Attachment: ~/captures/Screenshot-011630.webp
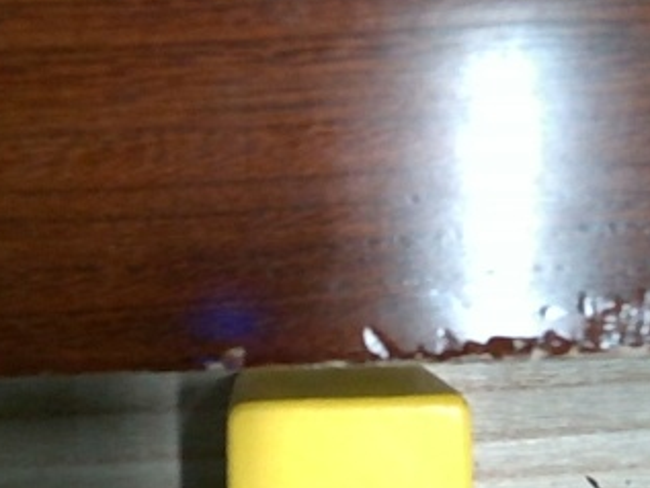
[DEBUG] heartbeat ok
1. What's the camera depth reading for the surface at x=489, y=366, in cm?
~21.3 centimeters.
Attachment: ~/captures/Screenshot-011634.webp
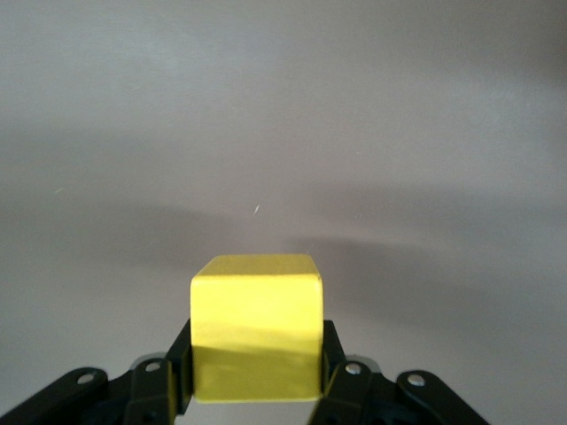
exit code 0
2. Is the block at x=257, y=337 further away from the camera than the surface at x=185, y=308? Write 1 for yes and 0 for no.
0
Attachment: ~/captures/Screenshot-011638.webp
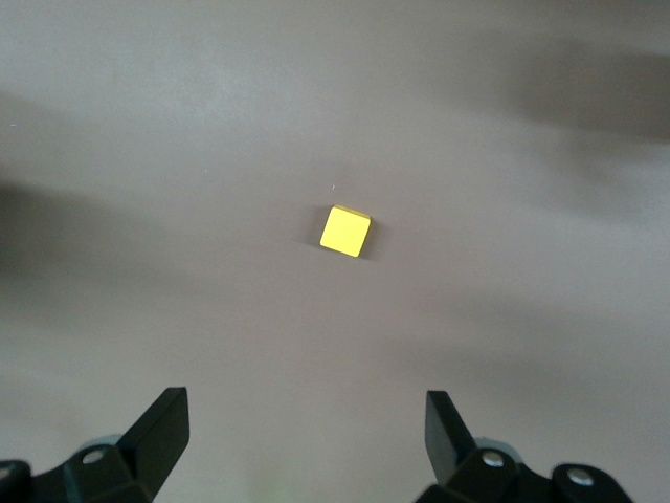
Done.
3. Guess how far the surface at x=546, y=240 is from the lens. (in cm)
~51.8 centimeters.
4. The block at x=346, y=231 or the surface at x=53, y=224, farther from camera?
The surface at x=53, y=224.
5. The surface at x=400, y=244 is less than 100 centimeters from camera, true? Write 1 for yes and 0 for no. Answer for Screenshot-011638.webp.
1
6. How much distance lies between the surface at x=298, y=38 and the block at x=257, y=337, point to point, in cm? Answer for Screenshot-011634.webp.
~20.7 centimeters.
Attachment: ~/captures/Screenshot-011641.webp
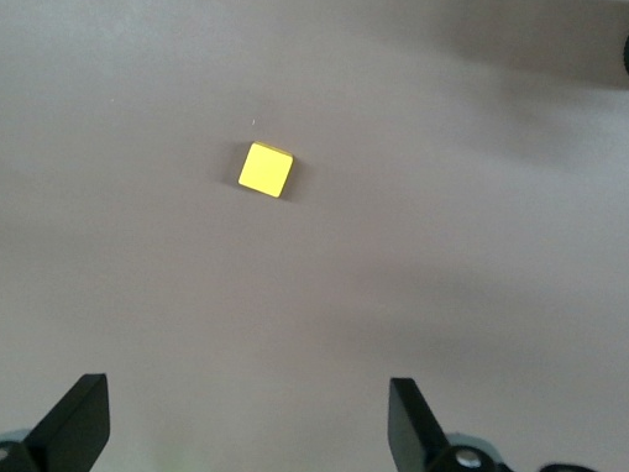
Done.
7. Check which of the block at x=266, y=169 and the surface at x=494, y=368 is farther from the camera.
The surface at x=494, y=368.
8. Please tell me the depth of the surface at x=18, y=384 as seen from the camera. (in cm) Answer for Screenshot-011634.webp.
~34.2 centimeters.
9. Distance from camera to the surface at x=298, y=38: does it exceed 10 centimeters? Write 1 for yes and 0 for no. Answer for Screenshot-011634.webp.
1
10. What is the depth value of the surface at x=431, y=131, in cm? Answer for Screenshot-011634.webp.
~25.4 centimeters.
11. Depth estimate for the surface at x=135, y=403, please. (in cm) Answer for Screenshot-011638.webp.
~61.7 centimeters.
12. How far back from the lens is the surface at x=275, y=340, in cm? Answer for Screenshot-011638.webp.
~57.7 centimeters.
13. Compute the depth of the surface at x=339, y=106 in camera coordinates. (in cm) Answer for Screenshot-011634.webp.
~25.5 centimeters.
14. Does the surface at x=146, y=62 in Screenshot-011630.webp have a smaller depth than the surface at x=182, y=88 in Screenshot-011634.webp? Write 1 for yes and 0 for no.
1
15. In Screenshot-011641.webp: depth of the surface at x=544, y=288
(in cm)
~63.8 centimeters.
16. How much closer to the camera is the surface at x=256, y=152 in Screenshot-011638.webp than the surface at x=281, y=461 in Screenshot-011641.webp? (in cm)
15.6 centimeters.
